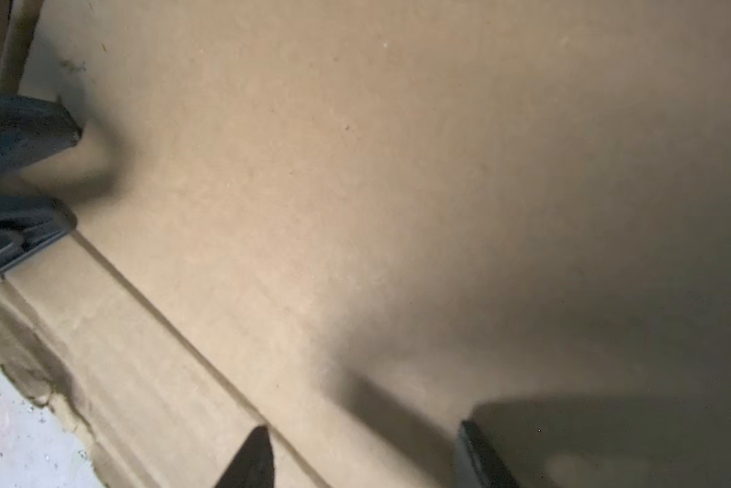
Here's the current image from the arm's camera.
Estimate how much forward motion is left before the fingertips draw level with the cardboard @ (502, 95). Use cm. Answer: 2.4
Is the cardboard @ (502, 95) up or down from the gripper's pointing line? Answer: up
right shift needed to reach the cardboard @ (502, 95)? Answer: yes
